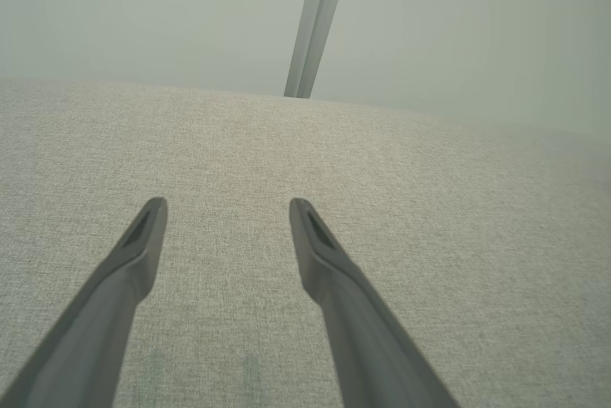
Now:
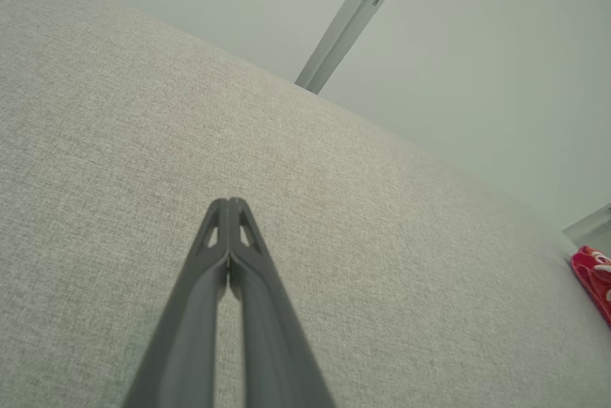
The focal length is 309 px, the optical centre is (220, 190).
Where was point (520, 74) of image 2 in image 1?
[506, 4]
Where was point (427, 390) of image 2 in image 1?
[483, 367]
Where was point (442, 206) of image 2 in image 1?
[458, 166]
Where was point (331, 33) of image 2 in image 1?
[301, 34]
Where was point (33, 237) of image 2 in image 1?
[53, 318]
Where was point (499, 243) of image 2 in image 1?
[535, 184]
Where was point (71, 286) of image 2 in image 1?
hidden
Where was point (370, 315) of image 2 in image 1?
[399, 304]
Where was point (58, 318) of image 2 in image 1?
hidden
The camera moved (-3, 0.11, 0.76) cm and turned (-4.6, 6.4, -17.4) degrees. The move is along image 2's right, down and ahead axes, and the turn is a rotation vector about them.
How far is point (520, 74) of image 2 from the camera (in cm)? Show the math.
In image 1: (506, 4)
Lens distortion: too large to triangulate
Estimated depth ≈ 59.9 cm
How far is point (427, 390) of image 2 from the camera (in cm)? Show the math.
In image 1: (483, 367)
Lens distortion: too large to triangulate
Estimated depth ≈ 17.1 cm
